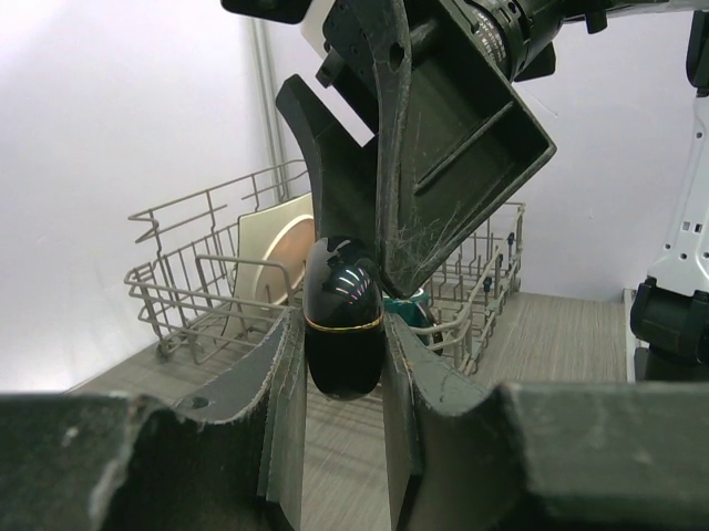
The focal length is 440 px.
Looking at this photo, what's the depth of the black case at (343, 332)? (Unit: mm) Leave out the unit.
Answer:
117
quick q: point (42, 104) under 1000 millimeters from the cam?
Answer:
Yes.
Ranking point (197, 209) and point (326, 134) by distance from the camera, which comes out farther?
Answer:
point (197, 209)
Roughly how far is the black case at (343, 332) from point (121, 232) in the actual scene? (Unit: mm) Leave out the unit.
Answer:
715
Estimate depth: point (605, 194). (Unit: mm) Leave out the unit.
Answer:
723
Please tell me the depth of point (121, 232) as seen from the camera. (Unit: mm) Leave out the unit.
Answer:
715
